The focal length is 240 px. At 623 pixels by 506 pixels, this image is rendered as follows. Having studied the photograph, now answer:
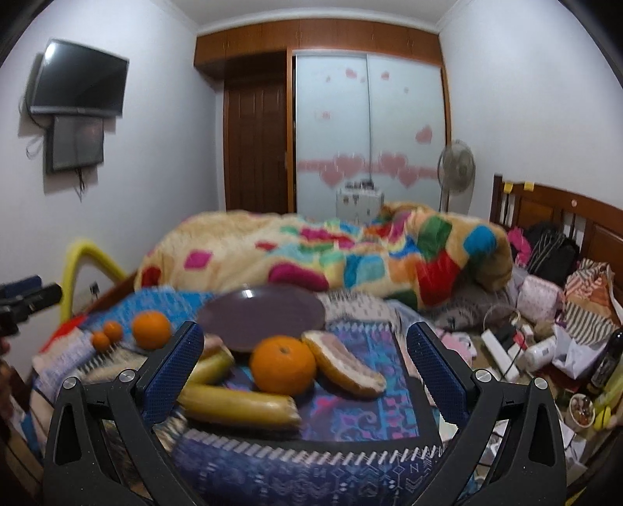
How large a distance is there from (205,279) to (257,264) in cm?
16.0

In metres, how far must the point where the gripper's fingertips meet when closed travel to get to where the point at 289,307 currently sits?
0.261

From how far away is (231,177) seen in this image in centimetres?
273.9

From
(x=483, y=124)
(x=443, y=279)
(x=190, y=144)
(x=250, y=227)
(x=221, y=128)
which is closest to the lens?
(x=443, y=279)

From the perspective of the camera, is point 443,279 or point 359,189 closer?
point 443,279

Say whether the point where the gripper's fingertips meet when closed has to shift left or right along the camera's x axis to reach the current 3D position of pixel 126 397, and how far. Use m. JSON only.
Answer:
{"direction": "left", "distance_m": 0.058}

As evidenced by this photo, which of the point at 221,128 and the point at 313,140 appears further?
the point at 221,128

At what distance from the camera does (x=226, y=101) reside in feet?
7.851

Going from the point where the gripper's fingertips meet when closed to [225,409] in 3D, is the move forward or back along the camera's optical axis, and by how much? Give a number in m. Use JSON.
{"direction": "forward", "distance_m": 0.039}

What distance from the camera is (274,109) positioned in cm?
240.2

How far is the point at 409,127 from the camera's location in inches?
71.58

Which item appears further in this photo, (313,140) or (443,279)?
(313,140)

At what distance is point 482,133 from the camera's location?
1.274 metres

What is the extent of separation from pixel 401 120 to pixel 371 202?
917 millimetres

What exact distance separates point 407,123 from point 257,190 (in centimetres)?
183.3

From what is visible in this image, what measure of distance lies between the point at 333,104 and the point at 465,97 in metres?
1.212

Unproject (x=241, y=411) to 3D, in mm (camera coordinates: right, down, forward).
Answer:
(-53, 129, 169)

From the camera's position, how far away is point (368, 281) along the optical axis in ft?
2.030

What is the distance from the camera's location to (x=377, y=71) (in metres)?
1.655

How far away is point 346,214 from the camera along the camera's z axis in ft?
5.978

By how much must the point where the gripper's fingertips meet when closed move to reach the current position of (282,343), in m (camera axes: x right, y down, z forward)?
(-0.023, 0.048, 0.100)

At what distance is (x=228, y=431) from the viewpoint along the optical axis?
0.169 metres

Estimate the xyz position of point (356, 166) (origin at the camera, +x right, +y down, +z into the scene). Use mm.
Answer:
(461, -822, 2020)

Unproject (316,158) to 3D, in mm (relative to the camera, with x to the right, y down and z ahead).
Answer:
(109, -899, 2043)

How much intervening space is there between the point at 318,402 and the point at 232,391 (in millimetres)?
87

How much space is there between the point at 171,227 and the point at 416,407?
7.118 ft

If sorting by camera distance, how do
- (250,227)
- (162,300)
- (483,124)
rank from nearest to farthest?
(162,300) → (250,227) → (483,124)
